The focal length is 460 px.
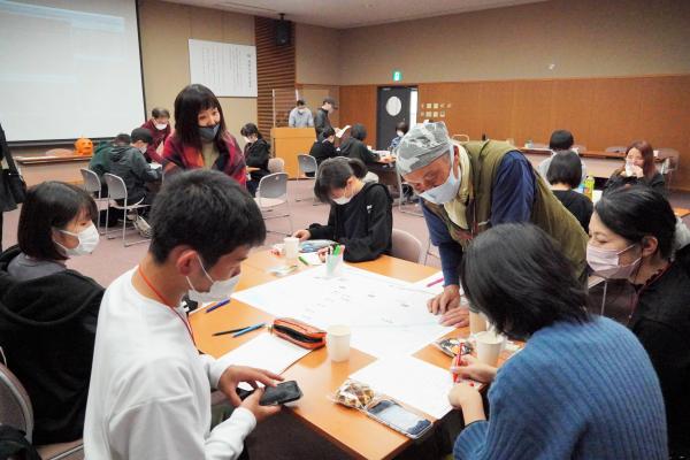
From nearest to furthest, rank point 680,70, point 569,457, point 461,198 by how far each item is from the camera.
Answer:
1. point 569,457
2. point 461,198
3. point 680,70

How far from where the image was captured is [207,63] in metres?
9.20

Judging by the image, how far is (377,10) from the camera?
9.27 metres

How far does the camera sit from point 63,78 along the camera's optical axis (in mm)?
7258

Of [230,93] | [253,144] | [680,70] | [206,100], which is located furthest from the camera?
[230,93]

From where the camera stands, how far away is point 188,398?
88 cm

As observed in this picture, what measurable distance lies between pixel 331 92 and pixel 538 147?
570 centimetres

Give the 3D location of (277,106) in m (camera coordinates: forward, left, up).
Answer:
(10.19, 1.48, 2.72)

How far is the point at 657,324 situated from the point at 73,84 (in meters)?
8.41

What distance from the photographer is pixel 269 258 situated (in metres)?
2.43

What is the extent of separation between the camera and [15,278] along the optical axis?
149cm

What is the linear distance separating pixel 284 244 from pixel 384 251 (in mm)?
543

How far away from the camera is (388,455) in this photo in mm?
1026

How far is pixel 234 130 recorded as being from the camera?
32.9 ft

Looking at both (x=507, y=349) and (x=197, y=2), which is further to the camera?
(x=197, y=2)

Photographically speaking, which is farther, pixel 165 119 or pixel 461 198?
pixel 165 119

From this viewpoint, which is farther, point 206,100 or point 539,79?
point 539,79

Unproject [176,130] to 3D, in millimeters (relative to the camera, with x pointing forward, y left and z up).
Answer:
(2721, 990, 585)

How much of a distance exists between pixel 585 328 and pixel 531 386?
0.56ft

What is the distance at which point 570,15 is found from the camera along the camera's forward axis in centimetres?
829

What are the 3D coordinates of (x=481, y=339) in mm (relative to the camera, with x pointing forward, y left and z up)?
(1355, -399, -322)

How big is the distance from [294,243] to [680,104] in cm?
810

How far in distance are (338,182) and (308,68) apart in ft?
30.1
